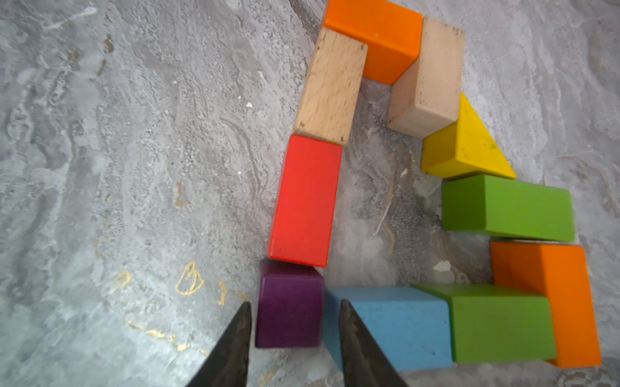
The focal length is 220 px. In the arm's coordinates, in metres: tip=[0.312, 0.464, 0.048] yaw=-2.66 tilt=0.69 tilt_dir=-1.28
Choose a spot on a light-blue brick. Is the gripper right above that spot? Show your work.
Light-blue brick: pixel (392, 325)
Where the gripper would land: (298, 314)
Gap right in the picture ~ 0.046 m
Gap up in the picture ~ -0.007 m
Picture right, in the arm's axes = (cos(yaw), sin(yaw)) = (cos(-2.66), sin(-2.66)) = (-0.886, -0.463)
Picture up, in the arm's axes = (-sin(yaw), cos(yaw)) = (0.463, -0.886)
Move = gap right * picture right + gap up * picture up = 0.046 * (-0.886, -0.463) + (-0.007) * (0.463, -0.886) = (-0.044, -0.015) m
New position = tip + move = (0.312, 0.464) + (-0.044, -0.015) = (0.268, 0.449) m
Distance to move = sqrt((-0.044)**2 + (-0.015)**2) = 0.046 m
Lined up (within 0.02 m)? 0.046 >= 0.02, so no
